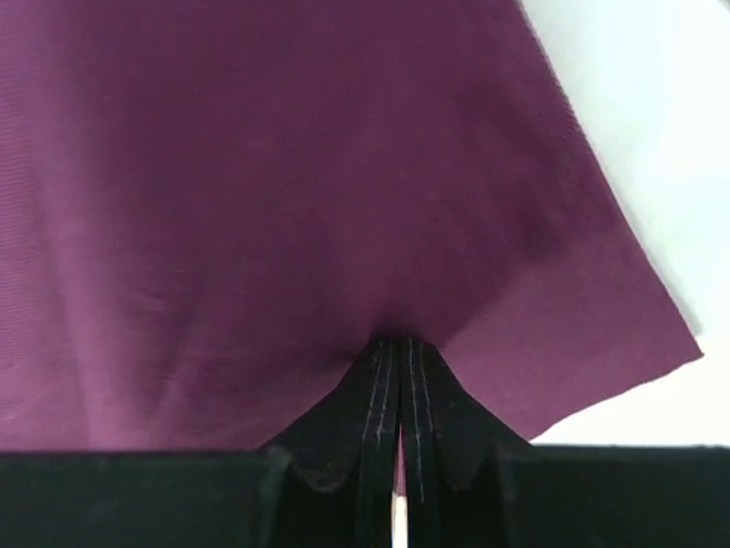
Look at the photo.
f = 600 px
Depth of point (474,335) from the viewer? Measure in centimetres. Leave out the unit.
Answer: 14.0
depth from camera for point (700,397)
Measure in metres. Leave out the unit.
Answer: 0.162
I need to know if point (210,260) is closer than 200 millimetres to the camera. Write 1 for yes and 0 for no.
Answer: 1
